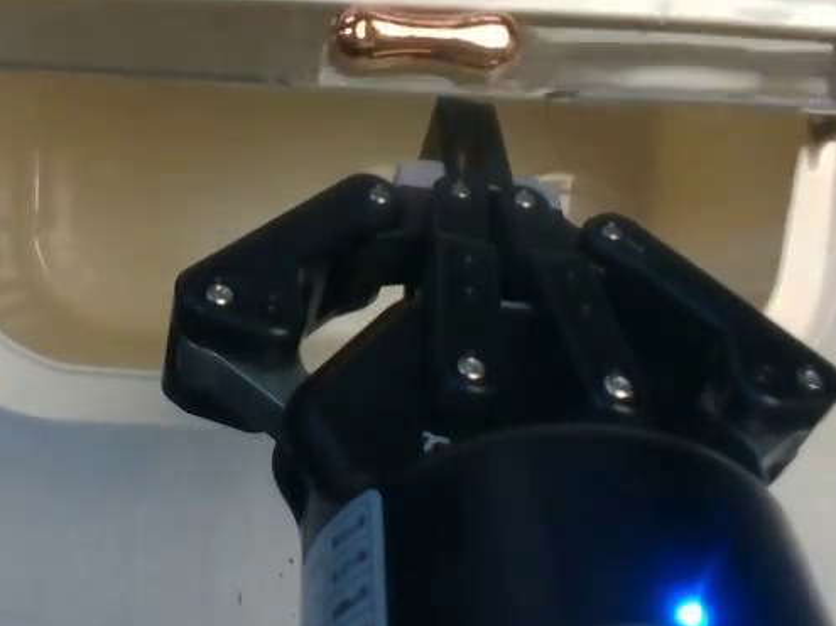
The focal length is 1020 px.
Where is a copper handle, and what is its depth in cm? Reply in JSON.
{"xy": [374, 37], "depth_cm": 26.7}
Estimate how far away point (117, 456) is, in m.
0.517
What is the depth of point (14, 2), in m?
0.266
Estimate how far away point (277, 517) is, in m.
0.519
